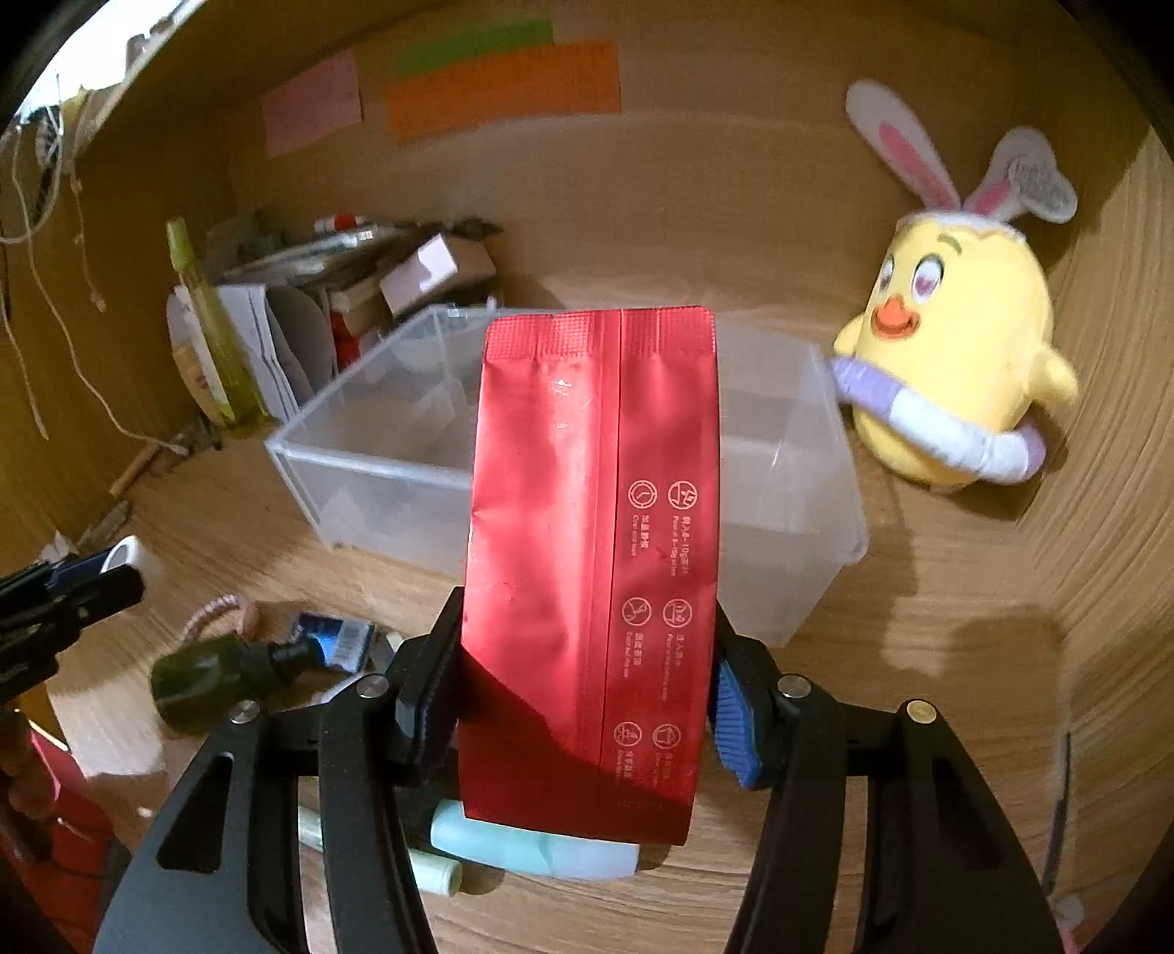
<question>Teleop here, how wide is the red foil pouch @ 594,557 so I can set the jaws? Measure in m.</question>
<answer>0.053 meters</answer>
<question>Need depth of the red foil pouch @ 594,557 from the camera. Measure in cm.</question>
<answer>9.0 centimeters</answer>
